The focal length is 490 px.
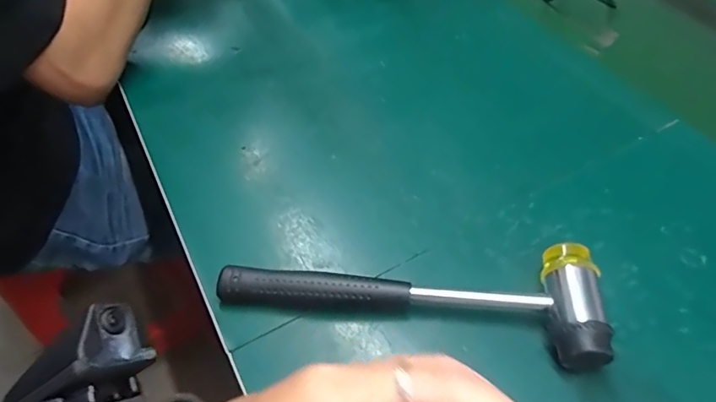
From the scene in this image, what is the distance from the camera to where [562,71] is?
50.5 cm

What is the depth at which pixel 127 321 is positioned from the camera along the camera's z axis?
20.1 centimetres

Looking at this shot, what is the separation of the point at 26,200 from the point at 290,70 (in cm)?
39.3

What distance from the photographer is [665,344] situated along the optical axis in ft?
1.06

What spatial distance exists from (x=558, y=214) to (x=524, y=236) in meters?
0.04

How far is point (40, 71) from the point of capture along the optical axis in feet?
1.45

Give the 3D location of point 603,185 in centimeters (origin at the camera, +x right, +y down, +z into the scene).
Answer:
(20.3, -1.3, 40.6)

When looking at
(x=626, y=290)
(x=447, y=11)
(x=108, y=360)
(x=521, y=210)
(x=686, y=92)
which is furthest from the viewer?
(x=447, y=11)

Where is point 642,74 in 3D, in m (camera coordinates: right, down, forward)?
(0.294, -0.130, 0.506)

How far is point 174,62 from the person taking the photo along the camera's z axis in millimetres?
535

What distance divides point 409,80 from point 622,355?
31.1 centimetres

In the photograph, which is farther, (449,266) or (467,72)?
(467,72)

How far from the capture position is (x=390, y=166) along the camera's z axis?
0.42 metres

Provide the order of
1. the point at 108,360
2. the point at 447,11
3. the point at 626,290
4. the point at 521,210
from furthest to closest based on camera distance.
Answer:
the point at 447,11, the point at 521,210, the point at 626,290, the point at 108,360

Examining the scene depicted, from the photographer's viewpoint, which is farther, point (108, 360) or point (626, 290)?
point (626, 290)

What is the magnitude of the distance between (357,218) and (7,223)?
503 millimetres

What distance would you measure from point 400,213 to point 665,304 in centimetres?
19.7

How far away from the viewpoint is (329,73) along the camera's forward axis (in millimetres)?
512

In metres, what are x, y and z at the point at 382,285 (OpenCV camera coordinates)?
(0.017, 0.057, 0.331)

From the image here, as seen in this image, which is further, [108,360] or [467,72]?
[467,72]

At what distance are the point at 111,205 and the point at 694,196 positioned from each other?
637 millimetres

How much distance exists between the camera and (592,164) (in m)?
0.42

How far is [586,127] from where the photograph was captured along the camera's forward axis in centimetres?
44.9
